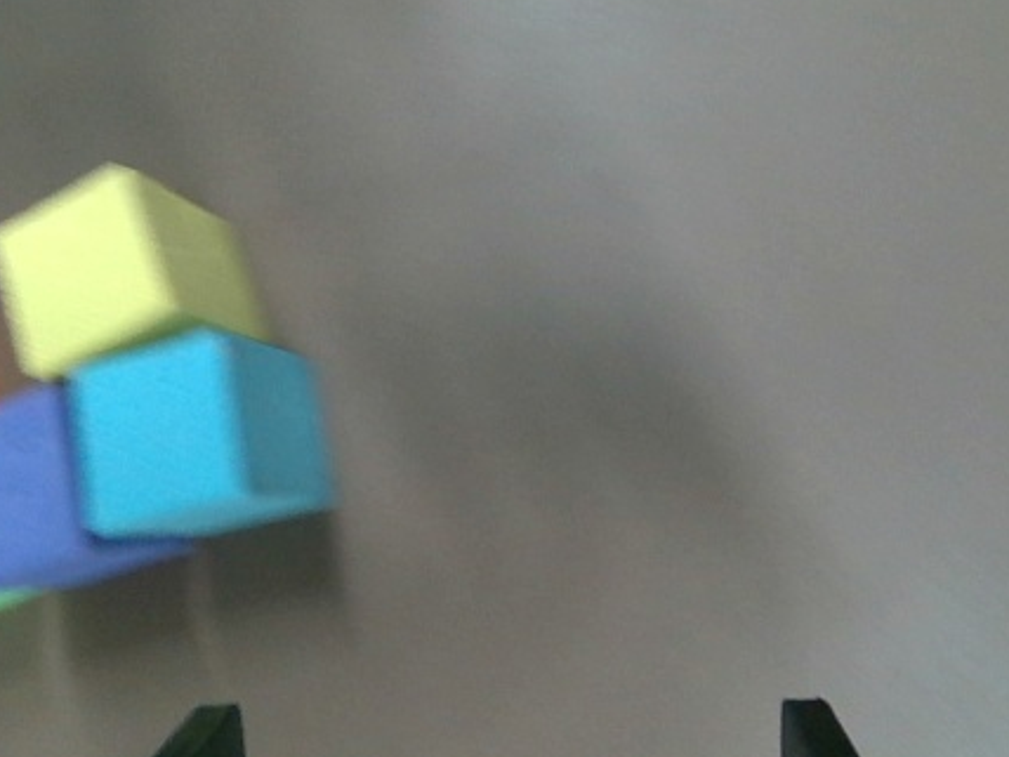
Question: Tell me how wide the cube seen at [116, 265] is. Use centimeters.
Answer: ~8.6 centimeters

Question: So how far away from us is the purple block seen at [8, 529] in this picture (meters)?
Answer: ~0.313 meters

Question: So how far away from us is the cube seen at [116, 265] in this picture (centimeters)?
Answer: ~31.9 centimeters

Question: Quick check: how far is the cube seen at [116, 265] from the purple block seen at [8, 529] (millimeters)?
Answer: ~99 millimeters

